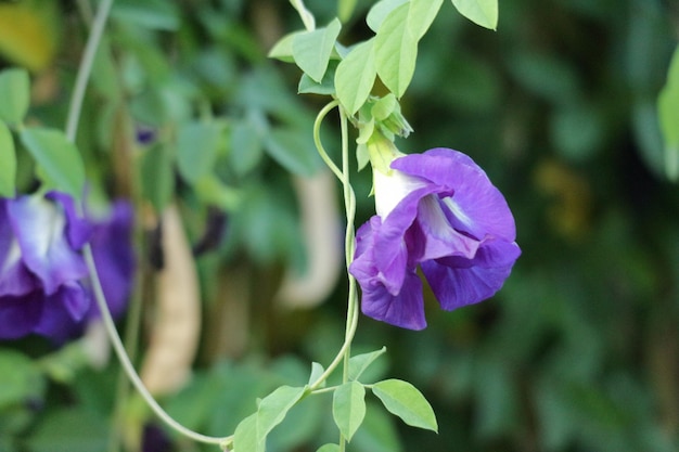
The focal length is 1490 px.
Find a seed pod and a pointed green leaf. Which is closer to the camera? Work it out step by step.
Seed pod: pixel (173, 313), depth: about 62.0 cm
Pointed green leaf: pixel (356, 76), depth: about 38.1 cm
Compare the depths: 38.1 < 62.0
Closer to the camera: pointed green leaf
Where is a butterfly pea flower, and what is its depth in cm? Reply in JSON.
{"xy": [432, 235], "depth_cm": 38.1}
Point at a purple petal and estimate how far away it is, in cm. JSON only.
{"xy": [465, 191], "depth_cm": 38.1}
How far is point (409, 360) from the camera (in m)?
0.872
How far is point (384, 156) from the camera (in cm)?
39.7
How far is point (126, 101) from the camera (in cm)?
60.0
